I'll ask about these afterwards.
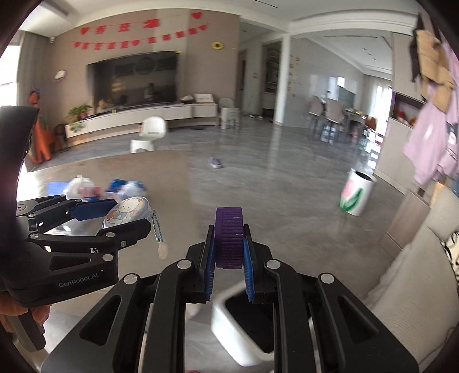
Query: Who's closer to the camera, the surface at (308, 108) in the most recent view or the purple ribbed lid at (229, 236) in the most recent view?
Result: purple ribbed lid at (229, 236) in the most recent view
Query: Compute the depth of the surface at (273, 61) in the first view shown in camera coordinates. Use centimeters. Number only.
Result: 357
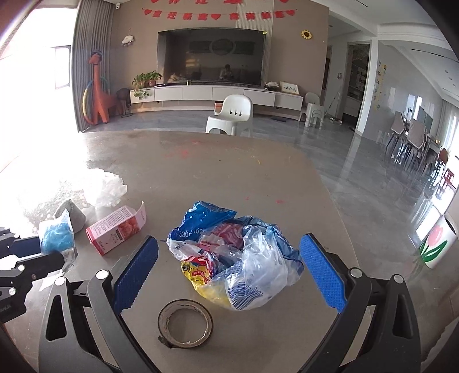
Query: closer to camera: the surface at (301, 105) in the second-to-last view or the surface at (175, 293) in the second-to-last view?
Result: surface at (175, 293) in the second-to-last view
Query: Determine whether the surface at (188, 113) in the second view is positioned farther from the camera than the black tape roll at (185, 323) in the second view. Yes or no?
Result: Yes.
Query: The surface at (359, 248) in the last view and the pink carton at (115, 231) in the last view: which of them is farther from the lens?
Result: surface at (359, 248) in the last view
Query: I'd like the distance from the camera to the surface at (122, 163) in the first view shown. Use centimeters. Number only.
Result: 61
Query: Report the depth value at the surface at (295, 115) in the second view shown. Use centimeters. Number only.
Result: 249
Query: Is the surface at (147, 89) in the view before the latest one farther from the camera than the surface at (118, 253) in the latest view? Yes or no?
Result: Yes.
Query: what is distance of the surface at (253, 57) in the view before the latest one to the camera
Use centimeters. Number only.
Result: 374
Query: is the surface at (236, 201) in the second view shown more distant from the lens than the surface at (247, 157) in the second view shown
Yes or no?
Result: No.
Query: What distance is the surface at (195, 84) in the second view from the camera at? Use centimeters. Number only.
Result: 219
